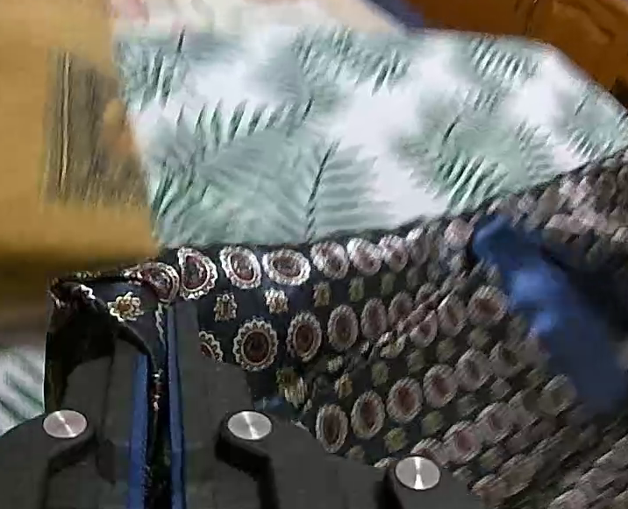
> Would you say pixel (200, 412) is behind pixel (238, 94), depth-wise, from the camera's view?
No.
> What's the distance to pixel (9, 315) from the camera position in m? Reply in plain English.
The depth is 0.190m.
> Find how much deeper pixel (160, 97) is than pixel (197, 472) in this image. [m] Reply in plain English.
Just about 0.244m.
> How far would I have to move to get from pixel (160, 97) to pixel (238, 94) in a straight line in m? Reply in plain English.
Best guess: 0.052m.
